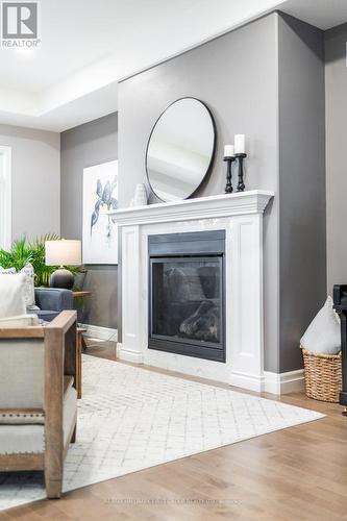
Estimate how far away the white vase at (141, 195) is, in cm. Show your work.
Opposite edges: (140, 183), (140, 206)
Physical size ≈ 20.7 cm
Size in the image = 206 − 183 = 23 px
Focal length ≈ 530 px
Distance from the camera = focal length × physical size ÷ size in the image = 530 × 20.7 ÷ 23 = 477.0 cm
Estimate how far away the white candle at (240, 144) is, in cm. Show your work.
Opposite edges: (239, 134), (239, 154)
Physical size ≈ 14.7 cm
Size in the image = 154 − 134 = 20 px
Distance from the camera = focal length × physical size ÷ size in the image = 530 × 14.7 ÷ 20 = 389.6 cm
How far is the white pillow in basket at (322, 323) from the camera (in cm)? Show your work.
Opposite edges: (332, 298), (300, 347)
Physical size ≈ 39.4 cm
Size in the image = √((332 − 300)² + (347 − 298)²) = 59 px
Distance from the camera = focal length × physical size ÷ size in the image = 530 × 39.4 ÷ 59 = 353.9 cm
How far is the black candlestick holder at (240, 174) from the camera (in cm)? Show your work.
Opposite edges: (240, 153), (240, 191)
Physical size ≈ 27.8 cm
Size in the image = 191 − 153 = 38 px
Distance from the camera = focal length × physical size ÷ size in the image = 530 × 27.8 ÷ 38 = 387.7 cm
